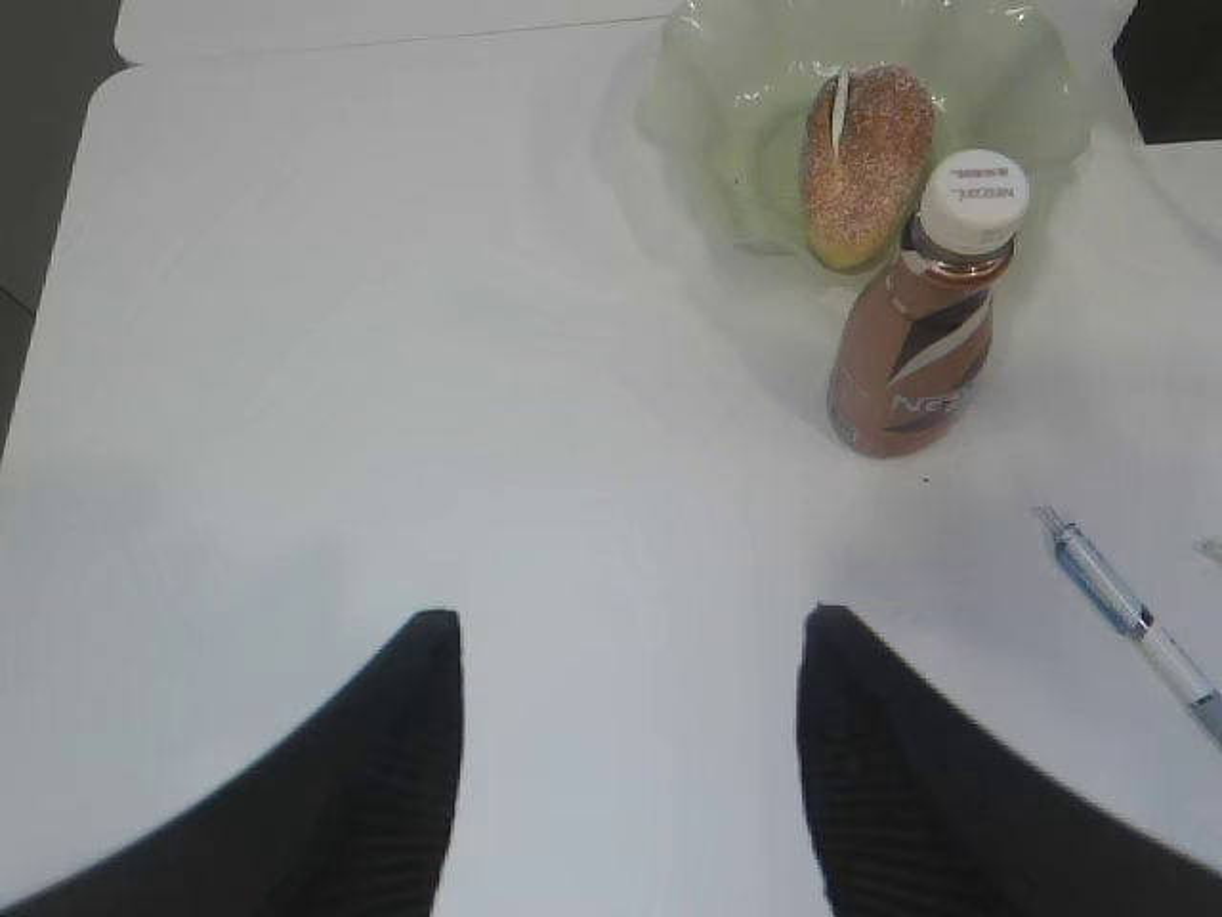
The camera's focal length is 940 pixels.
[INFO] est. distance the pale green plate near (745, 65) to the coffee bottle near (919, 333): 244 millimeters.
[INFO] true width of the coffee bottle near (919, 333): 48 millimeters.
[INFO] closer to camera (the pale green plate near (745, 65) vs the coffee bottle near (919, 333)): The coffee bottle.
